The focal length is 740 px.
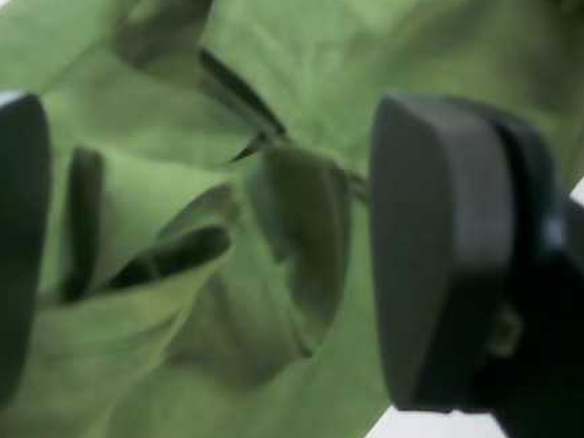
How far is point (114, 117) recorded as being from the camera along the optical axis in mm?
220

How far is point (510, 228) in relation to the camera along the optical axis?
0.08m

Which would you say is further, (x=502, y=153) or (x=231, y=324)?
(x=231, y=324)

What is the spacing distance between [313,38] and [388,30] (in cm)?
3.5

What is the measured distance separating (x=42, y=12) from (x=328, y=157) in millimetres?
100

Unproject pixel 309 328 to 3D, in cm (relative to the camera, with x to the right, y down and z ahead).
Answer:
(0.5, 3.4, 23.3)

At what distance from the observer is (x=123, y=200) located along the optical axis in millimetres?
198

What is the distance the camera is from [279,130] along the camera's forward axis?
224mm

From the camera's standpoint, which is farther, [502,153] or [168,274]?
[168,274]

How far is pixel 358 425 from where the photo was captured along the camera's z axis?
0.24 meters

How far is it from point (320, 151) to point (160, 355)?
8.1 centimetres

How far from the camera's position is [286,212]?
0.23 meters

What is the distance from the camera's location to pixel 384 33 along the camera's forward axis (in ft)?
0.76

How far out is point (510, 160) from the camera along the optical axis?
87 mm

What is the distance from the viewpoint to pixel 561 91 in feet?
0.92

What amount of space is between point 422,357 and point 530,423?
1.4 cm

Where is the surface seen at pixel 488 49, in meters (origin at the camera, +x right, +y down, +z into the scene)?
(0.070, -0.061, 0.271)

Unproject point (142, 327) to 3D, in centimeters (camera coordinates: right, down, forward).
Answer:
(-4.2, 3.0, 20.2)

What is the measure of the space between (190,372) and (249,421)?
0.082ft
